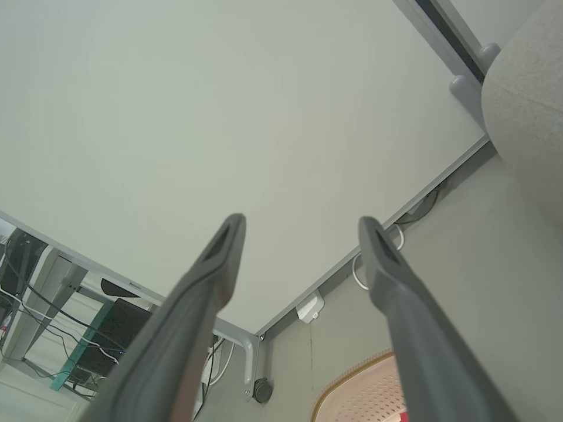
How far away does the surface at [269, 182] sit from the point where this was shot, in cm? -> 70.3 centimetres.
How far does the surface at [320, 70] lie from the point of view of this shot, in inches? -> I'd estimate 22.6 inches.
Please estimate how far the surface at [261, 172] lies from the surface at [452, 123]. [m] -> Estimated: 0.455 metres.
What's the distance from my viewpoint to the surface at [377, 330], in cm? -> It's about 67.8 centimetres away.
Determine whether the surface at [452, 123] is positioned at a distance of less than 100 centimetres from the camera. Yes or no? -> yes
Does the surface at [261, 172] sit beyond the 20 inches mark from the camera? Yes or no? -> yes
